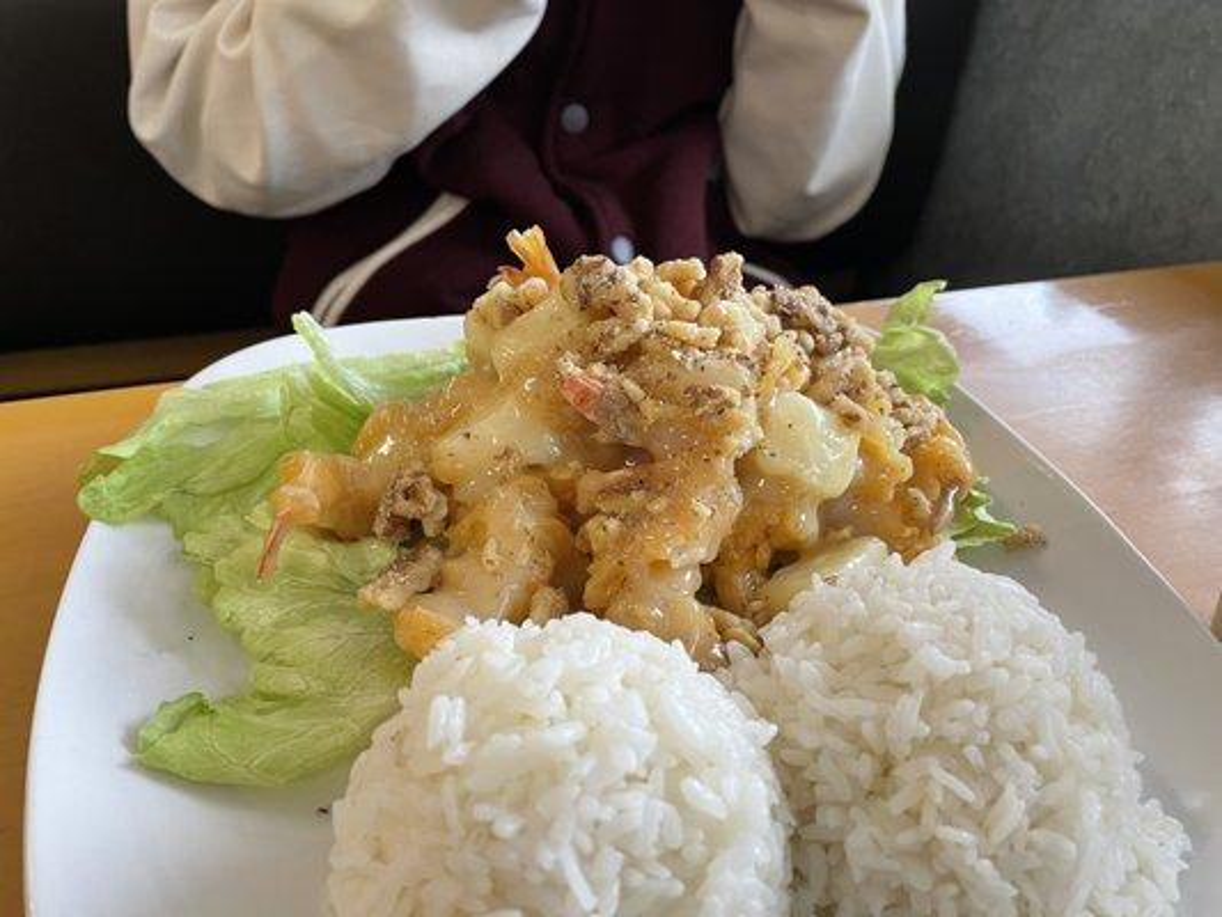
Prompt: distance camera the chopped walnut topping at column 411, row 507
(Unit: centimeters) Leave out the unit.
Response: 48.4

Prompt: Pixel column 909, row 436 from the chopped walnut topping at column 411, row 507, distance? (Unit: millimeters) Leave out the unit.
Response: 138

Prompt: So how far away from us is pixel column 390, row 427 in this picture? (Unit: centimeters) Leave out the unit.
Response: 51.4

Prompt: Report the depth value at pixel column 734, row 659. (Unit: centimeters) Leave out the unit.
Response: 46.1

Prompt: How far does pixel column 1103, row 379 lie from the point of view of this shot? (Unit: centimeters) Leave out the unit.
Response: 64.7

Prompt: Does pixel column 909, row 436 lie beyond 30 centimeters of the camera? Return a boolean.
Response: True

